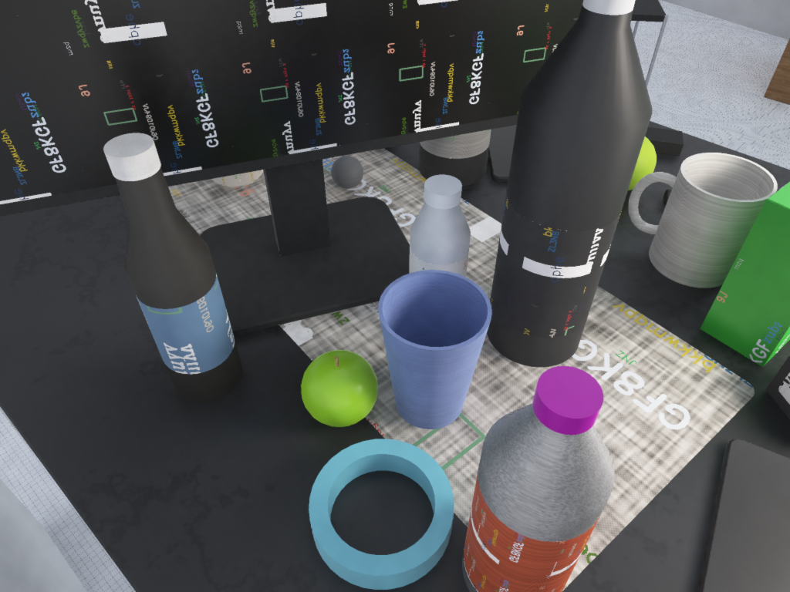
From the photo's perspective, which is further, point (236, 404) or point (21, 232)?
point (21, 232)

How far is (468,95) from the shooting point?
573mm

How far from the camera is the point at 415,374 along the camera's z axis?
43.7 cm

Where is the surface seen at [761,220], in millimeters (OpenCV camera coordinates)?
(295, -60, 483)

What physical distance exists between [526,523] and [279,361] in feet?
1.00

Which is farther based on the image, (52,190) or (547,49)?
(547,49)

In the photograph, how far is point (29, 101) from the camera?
0.45 metres

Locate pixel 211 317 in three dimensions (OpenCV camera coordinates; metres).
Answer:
(-0.141, 0.016, 0.463)

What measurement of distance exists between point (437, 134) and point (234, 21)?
215mm

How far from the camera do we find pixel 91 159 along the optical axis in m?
0.50

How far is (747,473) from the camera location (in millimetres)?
458

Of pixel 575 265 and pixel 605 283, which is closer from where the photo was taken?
pixel 575 265

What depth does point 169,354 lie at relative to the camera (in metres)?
0.48

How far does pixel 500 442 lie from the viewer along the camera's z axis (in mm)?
310

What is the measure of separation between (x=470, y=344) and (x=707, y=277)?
330 millimetres

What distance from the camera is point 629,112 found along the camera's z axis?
15.05 inches

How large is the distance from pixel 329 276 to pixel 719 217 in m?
0.38
